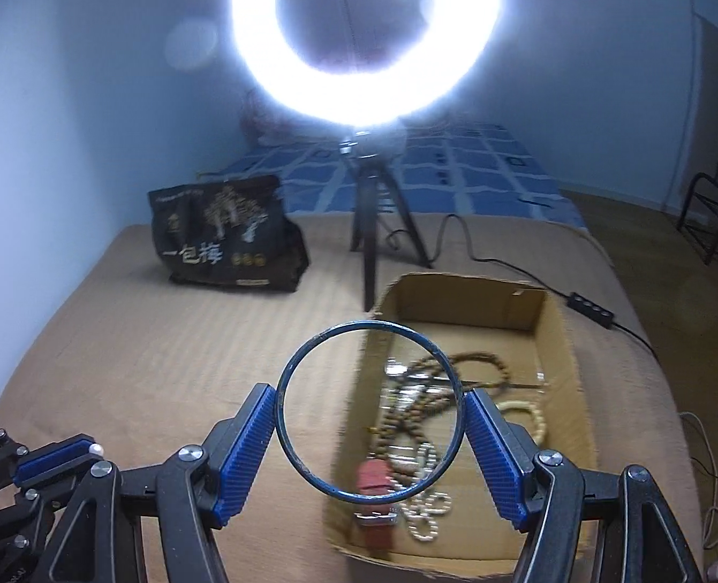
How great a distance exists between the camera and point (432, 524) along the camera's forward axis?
0.627 feet

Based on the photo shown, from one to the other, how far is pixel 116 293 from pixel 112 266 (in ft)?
0.412

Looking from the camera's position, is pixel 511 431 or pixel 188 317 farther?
pixel 188 317

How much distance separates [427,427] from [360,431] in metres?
0.063

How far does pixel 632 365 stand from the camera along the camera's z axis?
0.902ft

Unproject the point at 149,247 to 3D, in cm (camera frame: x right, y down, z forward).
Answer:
(-42.4, -9.2, 56.6)

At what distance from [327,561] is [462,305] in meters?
0.272

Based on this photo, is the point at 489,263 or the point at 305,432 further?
the point at 489,263

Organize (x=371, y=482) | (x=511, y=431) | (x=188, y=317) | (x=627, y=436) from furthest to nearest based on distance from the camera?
(x=188, y=317) → (x=627, y=436) → (x=371, y=482) → (x=511, y=431)

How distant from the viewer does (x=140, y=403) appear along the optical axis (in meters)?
0.296

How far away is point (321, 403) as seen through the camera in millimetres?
293

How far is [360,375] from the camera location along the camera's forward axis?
0.244m

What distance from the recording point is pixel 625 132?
1135 millimetres

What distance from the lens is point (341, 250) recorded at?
0.494 metres

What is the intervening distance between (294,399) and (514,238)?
0.412 meters

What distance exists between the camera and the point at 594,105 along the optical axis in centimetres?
111.8

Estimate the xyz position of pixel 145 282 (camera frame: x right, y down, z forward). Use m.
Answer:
(-0.362, -0.018, 0.475)
